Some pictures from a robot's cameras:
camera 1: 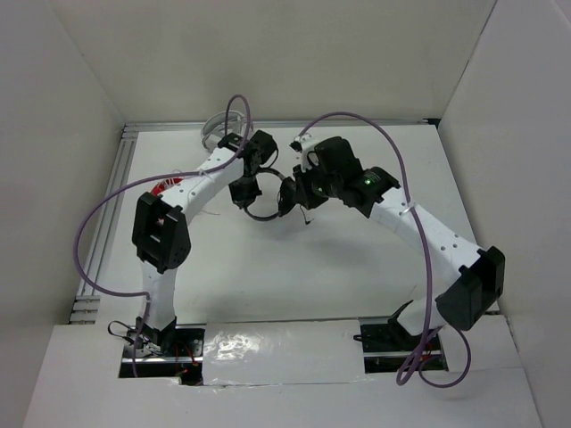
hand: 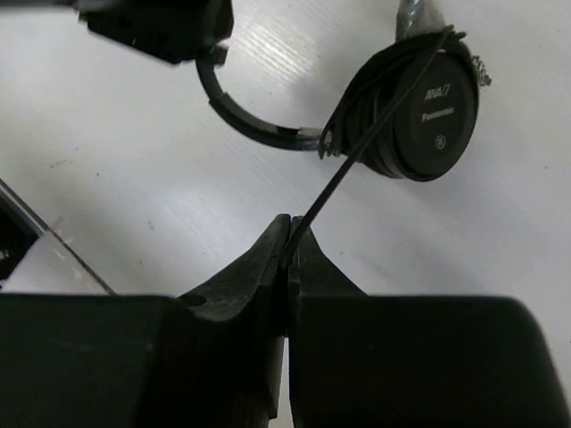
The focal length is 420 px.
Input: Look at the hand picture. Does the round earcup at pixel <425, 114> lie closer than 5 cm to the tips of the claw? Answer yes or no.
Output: No.
